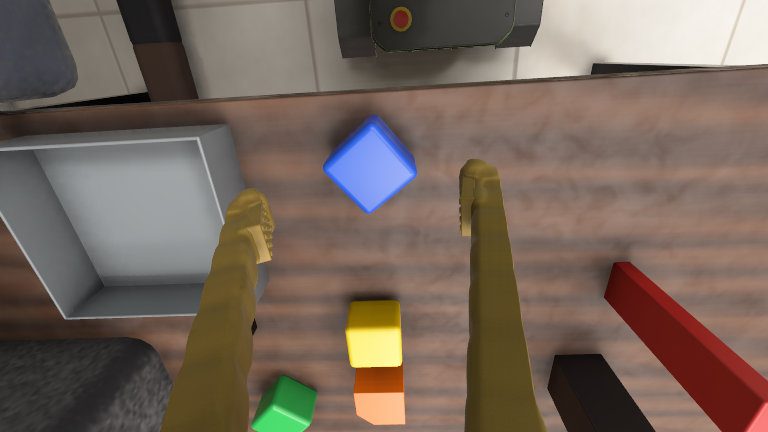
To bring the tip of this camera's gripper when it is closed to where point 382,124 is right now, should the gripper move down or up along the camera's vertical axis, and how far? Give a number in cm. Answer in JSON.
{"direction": "up", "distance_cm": 6.7}

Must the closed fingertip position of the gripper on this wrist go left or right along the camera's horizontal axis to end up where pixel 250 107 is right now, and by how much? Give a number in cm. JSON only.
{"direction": "left", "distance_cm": 11.1}

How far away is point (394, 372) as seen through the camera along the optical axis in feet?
1.36

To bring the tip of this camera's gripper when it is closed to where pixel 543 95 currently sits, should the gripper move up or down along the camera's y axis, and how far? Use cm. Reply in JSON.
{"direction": "up", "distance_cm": 9.5}

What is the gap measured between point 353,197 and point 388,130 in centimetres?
6.6

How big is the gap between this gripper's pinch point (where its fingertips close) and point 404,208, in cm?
17.1

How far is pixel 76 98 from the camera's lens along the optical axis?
3.461 feet

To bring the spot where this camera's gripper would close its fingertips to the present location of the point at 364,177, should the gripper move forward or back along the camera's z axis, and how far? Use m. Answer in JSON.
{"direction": "forward", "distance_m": 0.102}

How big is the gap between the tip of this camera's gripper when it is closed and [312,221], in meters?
0.19

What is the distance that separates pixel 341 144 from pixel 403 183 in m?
0.07

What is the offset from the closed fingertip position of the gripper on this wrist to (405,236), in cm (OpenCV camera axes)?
(3.3, 3.3, 18.2)

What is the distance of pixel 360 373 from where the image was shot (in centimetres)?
41.7

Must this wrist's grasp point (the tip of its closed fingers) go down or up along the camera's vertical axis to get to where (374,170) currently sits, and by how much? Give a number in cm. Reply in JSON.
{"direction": "up", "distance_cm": 2.7}

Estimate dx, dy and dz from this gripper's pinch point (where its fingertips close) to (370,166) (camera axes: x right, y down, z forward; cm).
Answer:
(-0.1, -3.0, 9.8)

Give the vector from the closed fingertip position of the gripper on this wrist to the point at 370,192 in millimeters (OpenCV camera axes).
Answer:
(-1, -9, 108)

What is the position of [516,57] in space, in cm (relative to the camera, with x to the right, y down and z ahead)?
(39.1, -46.8, 97.6)

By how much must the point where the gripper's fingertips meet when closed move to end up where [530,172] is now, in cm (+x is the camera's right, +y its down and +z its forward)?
(15.3, -3.2, 14.9)

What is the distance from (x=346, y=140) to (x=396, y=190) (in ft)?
0.20

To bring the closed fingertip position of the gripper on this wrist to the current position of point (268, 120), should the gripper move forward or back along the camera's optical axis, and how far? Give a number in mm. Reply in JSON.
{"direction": "forward", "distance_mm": 133}

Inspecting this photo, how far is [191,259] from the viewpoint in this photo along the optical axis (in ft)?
1.22
